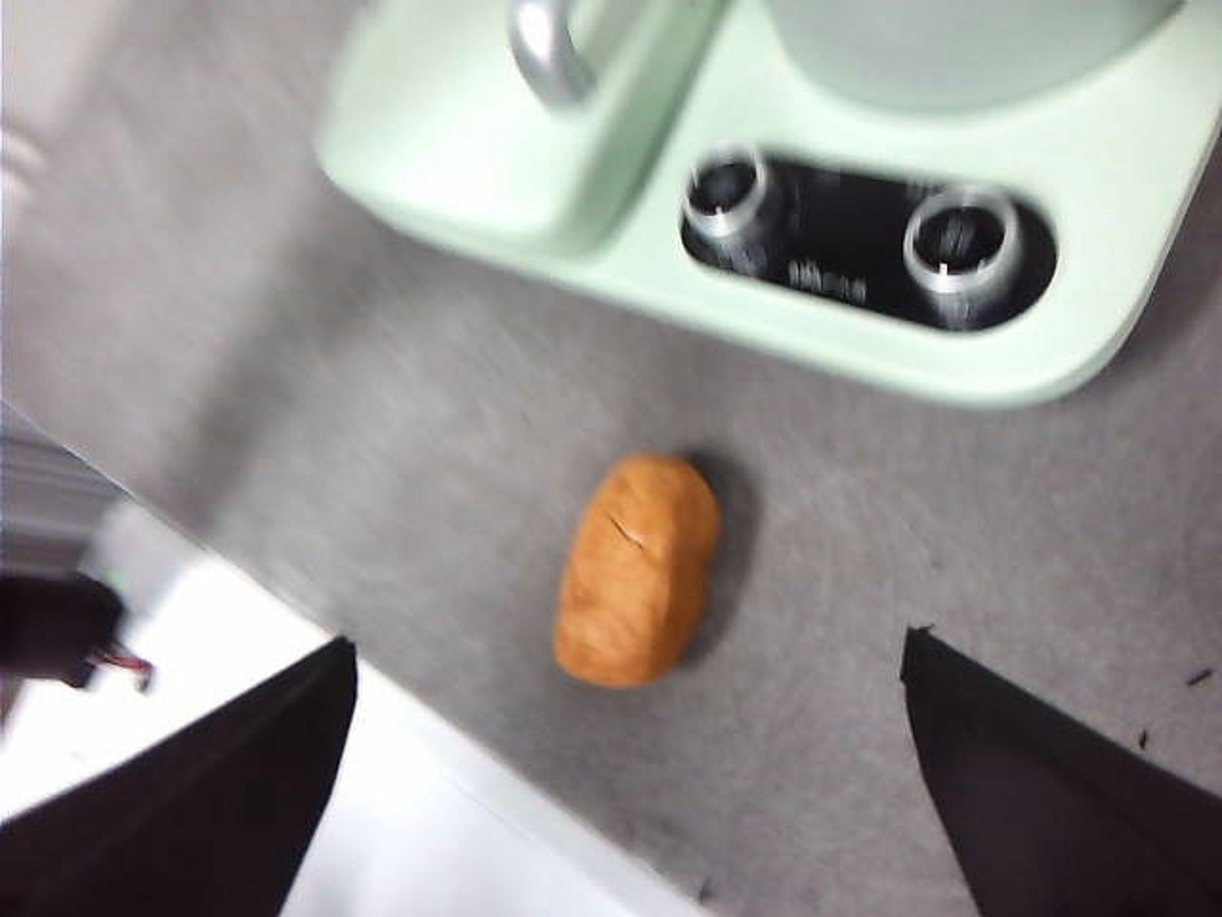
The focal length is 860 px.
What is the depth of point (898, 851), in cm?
29.7
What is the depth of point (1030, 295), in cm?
26.3
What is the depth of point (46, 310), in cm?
65.3
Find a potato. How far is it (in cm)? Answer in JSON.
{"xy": [634, 587], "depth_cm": 31.6}
